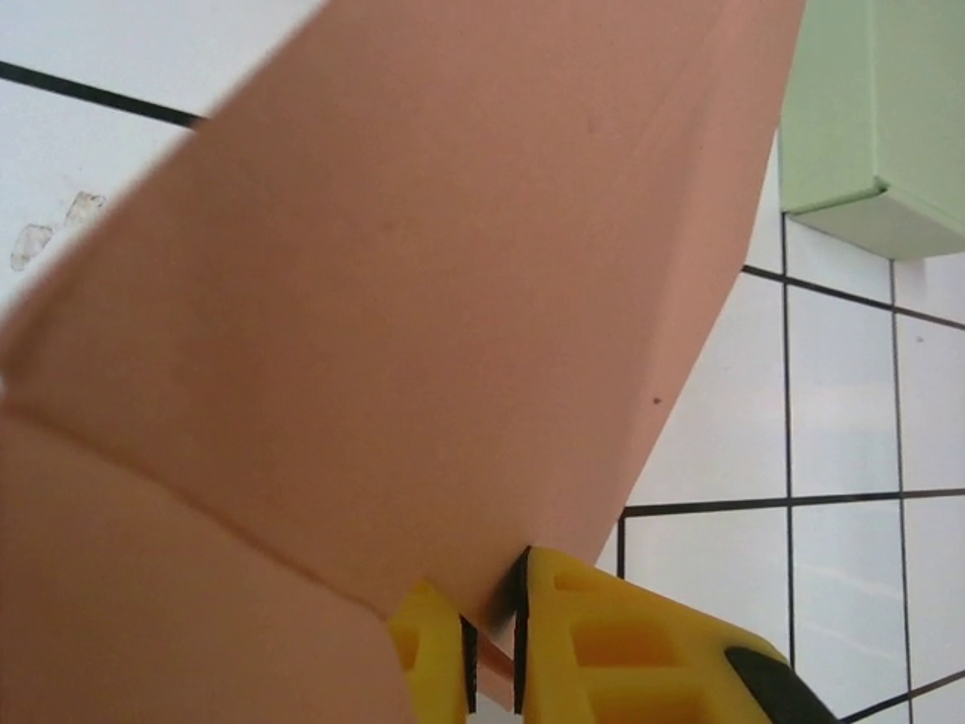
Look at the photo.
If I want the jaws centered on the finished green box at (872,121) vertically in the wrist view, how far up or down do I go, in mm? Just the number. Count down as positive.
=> -55
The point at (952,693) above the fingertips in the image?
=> no
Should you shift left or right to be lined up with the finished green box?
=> right
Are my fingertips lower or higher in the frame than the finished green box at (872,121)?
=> lower
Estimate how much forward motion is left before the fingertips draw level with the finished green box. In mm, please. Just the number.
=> 196
